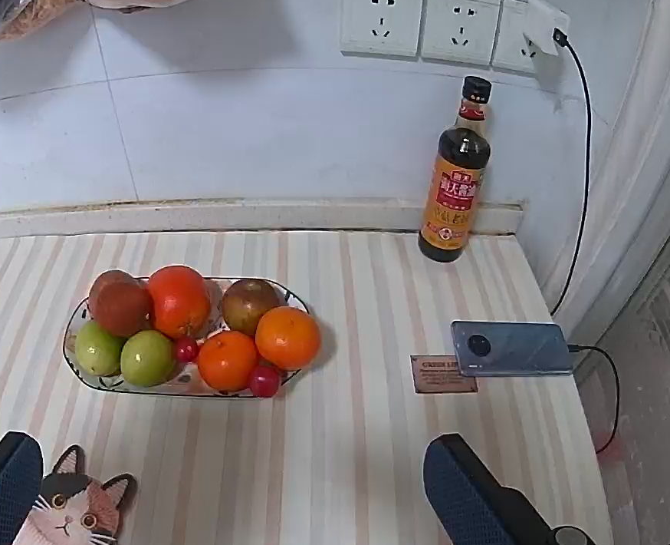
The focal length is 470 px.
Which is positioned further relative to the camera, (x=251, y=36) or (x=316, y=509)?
(x=251, y=36)

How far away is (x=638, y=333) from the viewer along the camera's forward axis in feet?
1.76

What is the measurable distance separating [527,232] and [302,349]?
0.44 metres

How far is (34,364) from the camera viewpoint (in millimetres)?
458

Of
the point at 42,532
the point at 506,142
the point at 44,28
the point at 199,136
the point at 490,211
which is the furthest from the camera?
the point at 490,211

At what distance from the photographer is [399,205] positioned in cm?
63.7

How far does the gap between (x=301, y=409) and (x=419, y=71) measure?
0.39 metres

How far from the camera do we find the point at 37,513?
0.34 meters

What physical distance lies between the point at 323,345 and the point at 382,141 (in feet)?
0.84

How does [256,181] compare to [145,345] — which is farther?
[256,181]

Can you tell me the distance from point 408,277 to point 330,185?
15.4 centimetres

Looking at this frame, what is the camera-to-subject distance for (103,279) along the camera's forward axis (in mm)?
467

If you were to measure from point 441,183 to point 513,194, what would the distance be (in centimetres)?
16.2

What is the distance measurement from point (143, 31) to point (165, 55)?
0.04m

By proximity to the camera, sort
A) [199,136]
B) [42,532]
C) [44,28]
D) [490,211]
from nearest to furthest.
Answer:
[42,532] < [44,28] < [199,136] < [490,211]

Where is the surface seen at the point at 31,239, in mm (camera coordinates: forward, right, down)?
(596, -443, -55)

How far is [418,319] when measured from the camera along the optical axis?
1.828 feet

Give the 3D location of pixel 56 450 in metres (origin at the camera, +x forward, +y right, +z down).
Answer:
(0.393, -0.275, 0.180)

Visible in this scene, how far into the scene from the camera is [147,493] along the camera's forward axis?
0.38 metres

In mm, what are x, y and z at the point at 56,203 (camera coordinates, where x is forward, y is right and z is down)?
(582, -387, -104)

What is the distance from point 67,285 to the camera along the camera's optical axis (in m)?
0.54

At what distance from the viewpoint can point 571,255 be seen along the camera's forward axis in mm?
587

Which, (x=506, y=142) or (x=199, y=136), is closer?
(x=199, y=136)
